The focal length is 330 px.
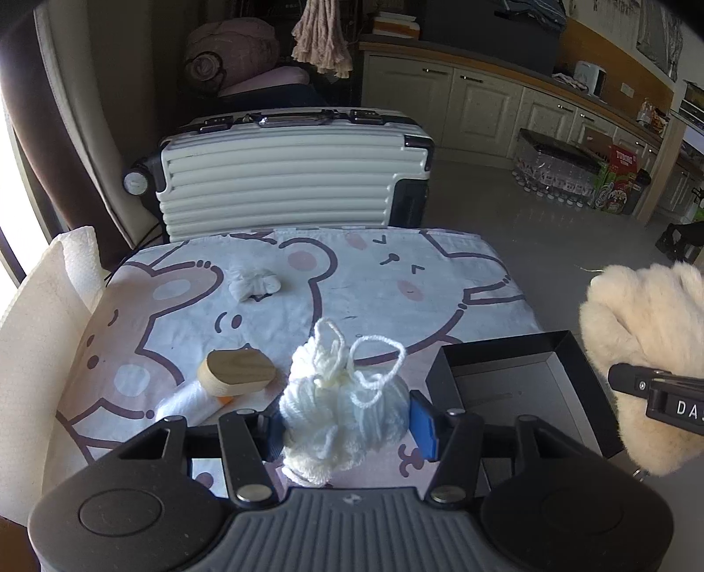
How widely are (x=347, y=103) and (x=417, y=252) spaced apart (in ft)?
3.04

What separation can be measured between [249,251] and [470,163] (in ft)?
4.07

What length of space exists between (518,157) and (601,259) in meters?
0.61

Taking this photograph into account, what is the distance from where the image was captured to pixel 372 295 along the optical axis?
0.47m

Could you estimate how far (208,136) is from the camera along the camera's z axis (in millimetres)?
442

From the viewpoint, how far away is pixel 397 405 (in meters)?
0.12

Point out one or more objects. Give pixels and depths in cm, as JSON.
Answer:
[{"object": "crumpled white wad", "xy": [253, 284], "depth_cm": 44.1}, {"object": "white roll", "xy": [185, 407], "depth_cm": 30.5}, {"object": "white suitcase", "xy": [282, 181], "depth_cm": 49.6}, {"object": "wooden block", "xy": [236, 372], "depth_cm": 31.8}, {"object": "counter", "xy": [462, 282], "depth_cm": 50.7}, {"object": "open black box", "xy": [524, 387], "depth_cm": 37.9}]

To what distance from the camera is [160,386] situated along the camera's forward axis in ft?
1.16

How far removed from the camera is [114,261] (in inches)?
20.51

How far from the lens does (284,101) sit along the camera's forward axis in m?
0.57

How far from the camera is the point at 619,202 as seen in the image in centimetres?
120.5

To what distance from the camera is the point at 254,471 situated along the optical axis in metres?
0.07

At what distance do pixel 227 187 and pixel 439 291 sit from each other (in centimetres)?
38.3

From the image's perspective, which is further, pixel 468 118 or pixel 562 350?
pixel 468 118

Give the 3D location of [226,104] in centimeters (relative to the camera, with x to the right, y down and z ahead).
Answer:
(-27.1, -47.2, 56.1)

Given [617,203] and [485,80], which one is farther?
[617,203]

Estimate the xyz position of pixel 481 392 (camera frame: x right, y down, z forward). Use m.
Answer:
(0.157, 0.085, 0.371)

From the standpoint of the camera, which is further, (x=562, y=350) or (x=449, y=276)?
(x=449, y=276)
